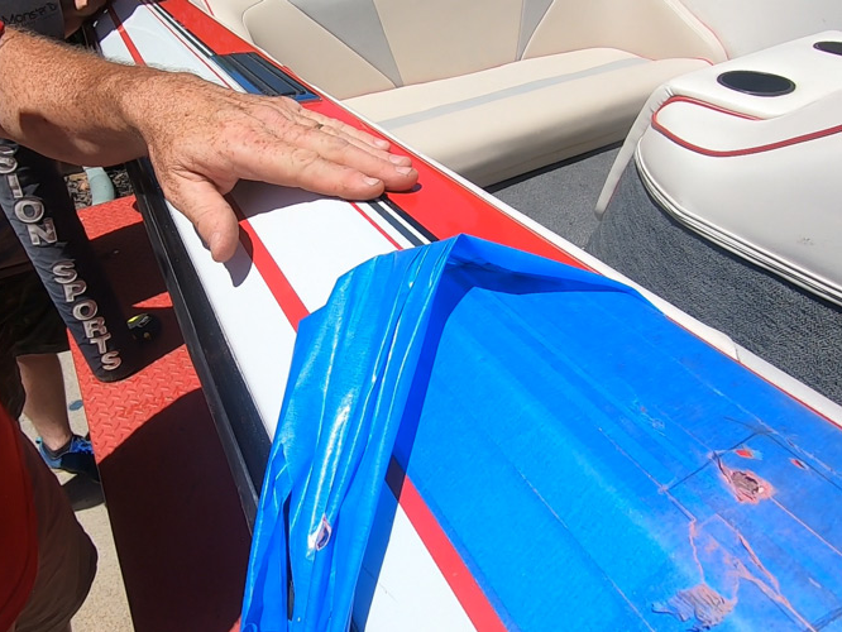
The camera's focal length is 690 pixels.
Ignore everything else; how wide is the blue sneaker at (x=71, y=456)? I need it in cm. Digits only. 12.4
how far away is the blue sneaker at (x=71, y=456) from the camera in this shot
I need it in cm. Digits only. 233.6
